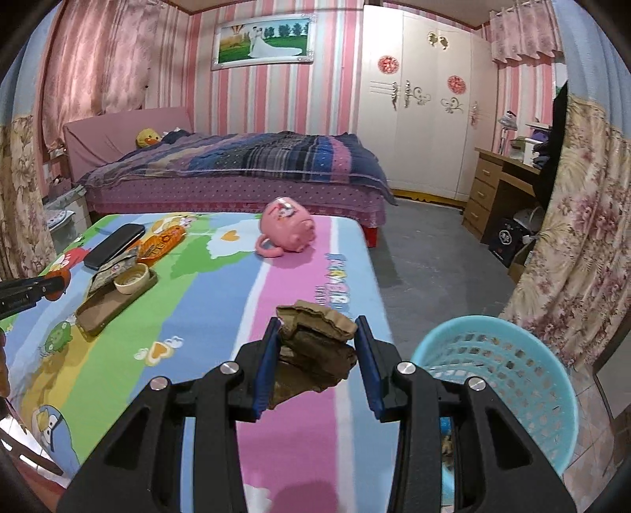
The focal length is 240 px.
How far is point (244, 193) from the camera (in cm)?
112.6
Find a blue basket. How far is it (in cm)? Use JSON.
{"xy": [493, 349], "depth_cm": 26.0}
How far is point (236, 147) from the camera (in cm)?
123.1
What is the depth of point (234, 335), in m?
0.25
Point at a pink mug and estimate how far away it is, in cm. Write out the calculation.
Position in the image: (286, 225)
Opposite edges: (260, 228), (314, 224)
Apparent size = √((314 − 260)² + (228 − 224)²) = 54 px
Actual size ≈ 9.0 cm
Depth = focal length × actual size ÷ apparent size = 240 × 9.0 ÷ 54 = 40.0 cm
